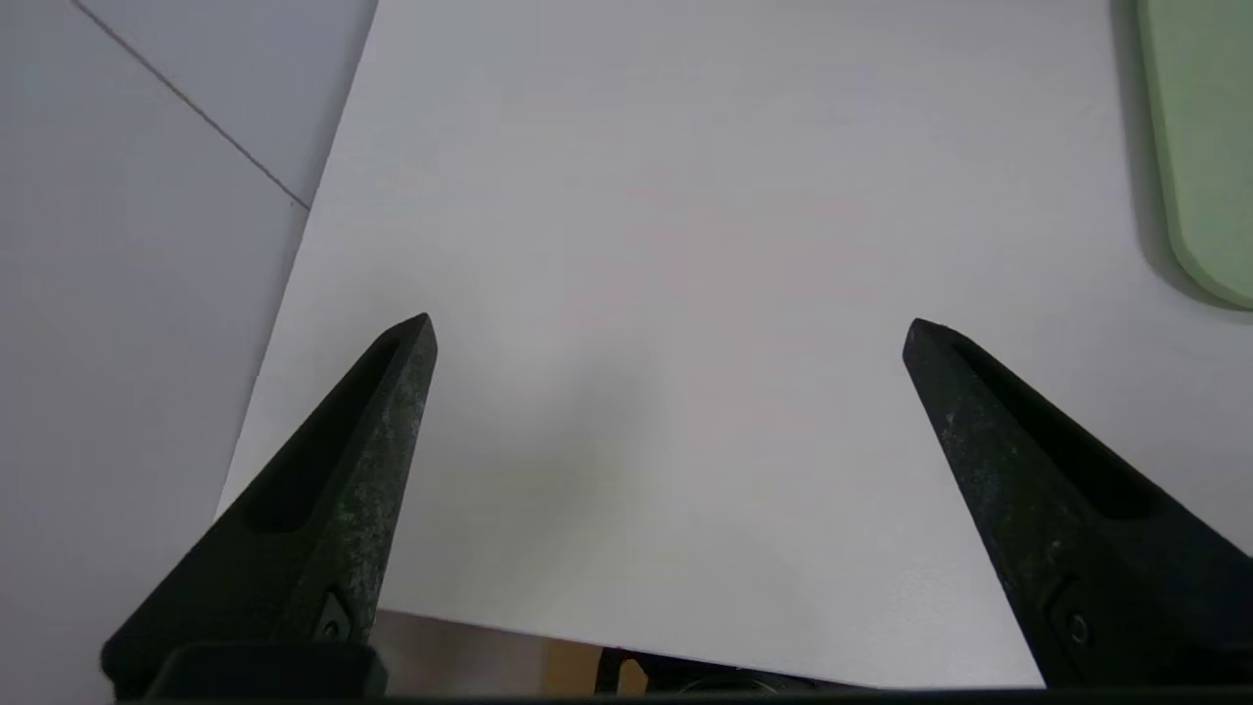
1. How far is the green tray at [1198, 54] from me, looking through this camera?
~30.5cm
